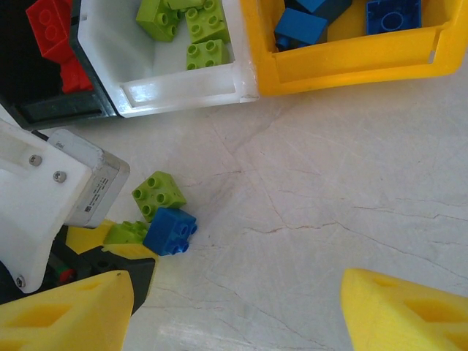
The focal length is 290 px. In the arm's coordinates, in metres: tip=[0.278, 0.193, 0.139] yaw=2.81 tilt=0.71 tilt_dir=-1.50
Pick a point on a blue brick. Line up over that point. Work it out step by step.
Blue brick: pixel (171, 229)
Where the gripper would land: (290, 254)
Gap right in the image ≈ -0.081 m
Gap up in the image ≈ 0.018 m
Image right, in the arm's axes = (cos(yaw), sin(yaw)) = (cos(2.81), sin(2.81)) = (-0.946, 0.326)
Image up, in the arm's axes = (-sin(yaw), cos(yaw)) = (-0.326, -0.946)
Move = gap right · image right + gap up · image up = -0.081 · (-0.946, 0.326) + 0.018 · (-0.326, -0.946) = (0.071, -0.043) m
Target = tip + move = (0.278, 0.193) + (0.071, -0.043) = (0.349, 0.150) m
Length of the move = √(0.071² + (-0.043)²) = 0.083 m
Lined up to begin with (within 0.02 m)? 0.083 ≥ 0.02, so no
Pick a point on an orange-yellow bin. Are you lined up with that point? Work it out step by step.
Orange-yellow bin: pixel (355, 58)
Where the gripper would land: (290, 254)
Gap right in the image ≈ 0.052 m
Gap up in the image ≈ 0.120 m
Image right, in the arm's axes = (cos(yaw), sin(yaw)) = (cos(2.81), sin(2.81)) = (-0.946, 0.326)
Image up, in the arm's axes = (-sin(yaw), cos(yaw)) = (-0.326, -0.946)
Move = gap right · image right + gap up · image up = 0.052 · (-0.946, 0.326) + 0.120 · (-0.326, -0.946) = (-0.088, -0.097) m
Target = tip + move = (0.278, 0.193) + (-0.088, -0.097) = (0.190, 0.096) m
Length of the move = √((-0.088)² + (-0.097)²) = 0.131 m
Lined up (within 0.02 m)? 0.131 ≥ 0.02, so no
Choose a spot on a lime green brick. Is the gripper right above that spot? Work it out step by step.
Lime green brick: pixel (158, 191)
Where the gripper would land: (290, 254)
Gap right in the image ≈ -0.100 m
Gap up in the image ≈ 0.049 m
Image right, in the arm's axes = (cos(yaw), sin(yaw)) = (cos(2.81), sin(2.81)) = (-0.946, 0.326)
Image up, in the arm's axes = (-sin(yaw), cos(yaw)) = (-0.326, -0.946)
Move = gap right · image right + gap up · image up = -0.100 · (-0.946, 0.326) + 0.049 · (-0.326, -0.946) = (0.079, -0.079) m
Target = tip + move = (0.278, 0.193) + (0.079, -0.079) = (0.357, 0.114) m
Length of the move = √(0.079² + (-0.079)²) = 0.112 m
Lined up (within 0.02 m)? 0.112 ≥ 0.02, so no
